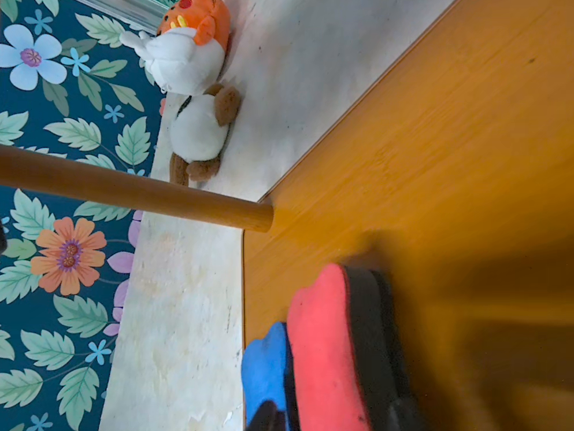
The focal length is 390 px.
Operator: what's the real distance the spot at (4, 373) to the spot at (92, 223)
[mm]
Robot: 216 mm
Operator: distance from camera to the spot at (293, 418) in mm?
Robot: 135 mm
Operator: What is the range offset of the spot at (163, 268) behind the spot at (499, 15) in mm?
Robot: 314 mm
Operator: Along the optical axis, what's the offset from the spot at (432, 356) to the spot at (161, 243) in mm?
Robot: 343 mm
Operator: Kindly provide the distance between the spot at (432, 356) and the spot at (499, 15). [mm]
Robot: 104 mm
